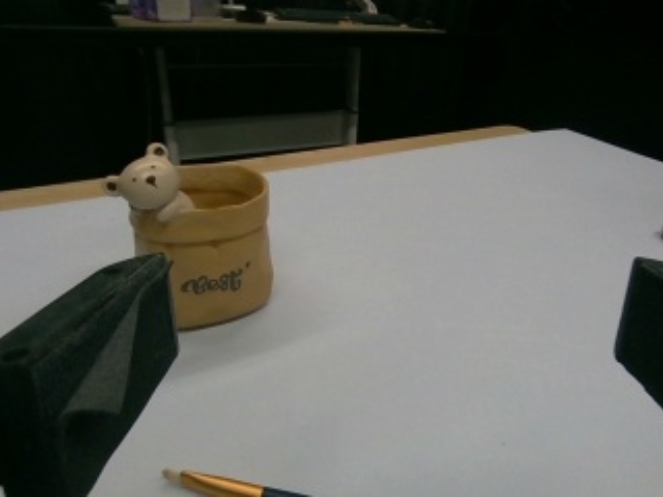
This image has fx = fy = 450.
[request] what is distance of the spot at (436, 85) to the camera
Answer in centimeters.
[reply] ~174.0 centimeters
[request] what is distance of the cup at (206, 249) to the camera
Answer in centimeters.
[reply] ~24.4 centimeters
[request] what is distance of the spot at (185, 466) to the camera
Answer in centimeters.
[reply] ~19.6 centimeters
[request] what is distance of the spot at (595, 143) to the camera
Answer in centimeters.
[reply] ~63.3 centimeters
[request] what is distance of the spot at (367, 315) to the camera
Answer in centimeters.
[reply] ~28.6 centimeters
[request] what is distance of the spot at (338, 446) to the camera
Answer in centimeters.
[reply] ~20.7 centimeters
